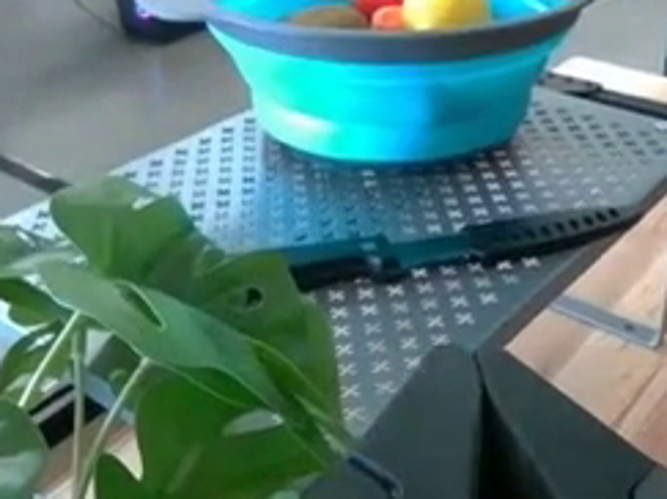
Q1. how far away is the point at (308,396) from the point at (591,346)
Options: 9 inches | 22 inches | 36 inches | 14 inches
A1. 14 inches

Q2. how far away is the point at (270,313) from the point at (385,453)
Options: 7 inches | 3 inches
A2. 7 inches

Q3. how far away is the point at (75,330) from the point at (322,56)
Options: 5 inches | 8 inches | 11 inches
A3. 8 inches

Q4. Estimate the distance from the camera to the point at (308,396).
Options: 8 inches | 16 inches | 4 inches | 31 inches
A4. 8 inches

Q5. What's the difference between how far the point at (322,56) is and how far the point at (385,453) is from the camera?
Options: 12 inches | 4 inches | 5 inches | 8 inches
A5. 12 inches

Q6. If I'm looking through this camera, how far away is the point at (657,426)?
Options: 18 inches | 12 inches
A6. 18 inches

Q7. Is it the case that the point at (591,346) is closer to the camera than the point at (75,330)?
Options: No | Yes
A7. No

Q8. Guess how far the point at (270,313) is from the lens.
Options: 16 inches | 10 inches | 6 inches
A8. 10 inches

